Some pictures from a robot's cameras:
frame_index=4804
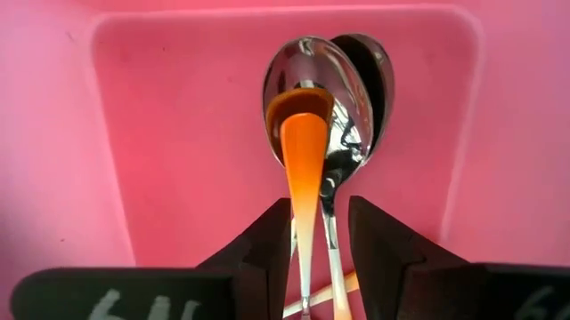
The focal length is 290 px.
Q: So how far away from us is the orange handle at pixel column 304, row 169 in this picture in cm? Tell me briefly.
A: 9.4 cm from the camera.
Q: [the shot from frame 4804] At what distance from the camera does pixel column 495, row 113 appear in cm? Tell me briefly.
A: Close to 10.9 cm.
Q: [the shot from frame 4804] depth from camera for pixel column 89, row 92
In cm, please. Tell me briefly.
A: Maybe 13.7 cm.
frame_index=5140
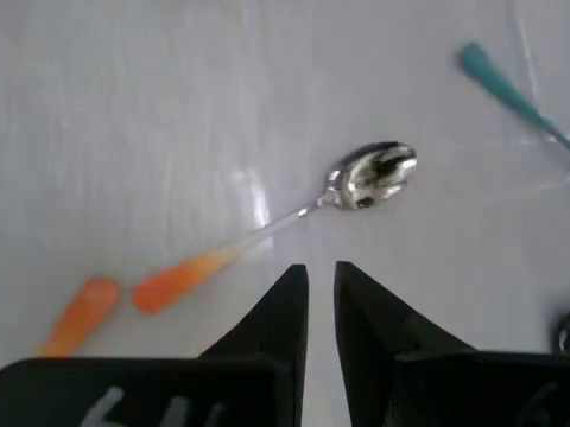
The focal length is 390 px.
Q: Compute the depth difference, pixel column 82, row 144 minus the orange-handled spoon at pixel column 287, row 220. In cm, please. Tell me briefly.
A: Something like -2.9 cm.
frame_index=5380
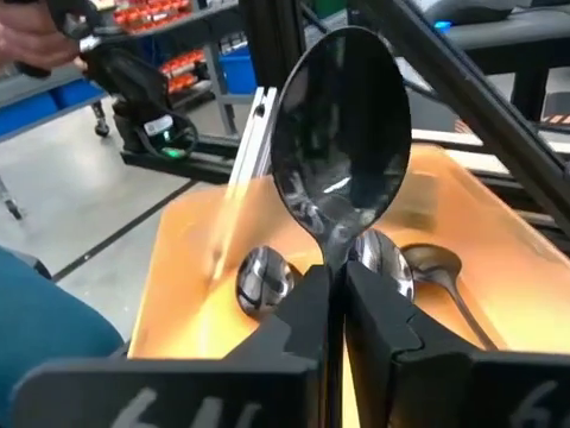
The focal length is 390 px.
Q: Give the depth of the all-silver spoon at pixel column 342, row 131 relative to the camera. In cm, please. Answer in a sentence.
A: I'd estimate 11.3 cm.
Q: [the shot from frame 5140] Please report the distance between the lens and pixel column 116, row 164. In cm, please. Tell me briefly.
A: 19.1 cm, roughly.
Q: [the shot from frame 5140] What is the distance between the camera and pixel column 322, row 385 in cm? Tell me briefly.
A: About 21.6 cm from the camera.
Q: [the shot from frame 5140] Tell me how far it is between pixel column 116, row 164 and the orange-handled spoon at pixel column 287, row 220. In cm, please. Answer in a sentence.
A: That's roughly 9.3 cm.
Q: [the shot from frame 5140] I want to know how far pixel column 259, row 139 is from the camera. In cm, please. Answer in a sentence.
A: That's 21.5 cm.
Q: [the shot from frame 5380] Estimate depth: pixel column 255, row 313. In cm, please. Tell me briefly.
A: Roughly 23.3 cm from the viewpoint.
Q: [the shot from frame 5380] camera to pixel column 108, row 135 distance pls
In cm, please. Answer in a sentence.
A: It's about 311.7 cm away.
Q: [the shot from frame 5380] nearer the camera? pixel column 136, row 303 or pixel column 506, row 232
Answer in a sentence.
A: Pixel column 506, row 232 is closer to the camera.
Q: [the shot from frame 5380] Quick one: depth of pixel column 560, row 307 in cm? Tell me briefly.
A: 16.8 cm, roughly.
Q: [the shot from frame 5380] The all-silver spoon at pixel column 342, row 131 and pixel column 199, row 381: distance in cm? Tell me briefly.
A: Approximately 9.2 cm.
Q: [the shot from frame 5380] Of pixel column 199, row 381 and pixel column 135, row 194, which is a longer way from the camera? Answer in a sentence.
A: Pixel column 135, row 194 is the farther one.
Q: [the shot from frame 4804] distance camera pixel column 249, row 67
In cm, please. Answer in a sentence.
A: The camera is 12.0 cm from pixel column 249, row 67.
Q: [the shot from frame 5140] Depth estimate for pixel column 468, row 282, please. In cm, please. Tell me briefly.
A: Depth: 25.1 cm.
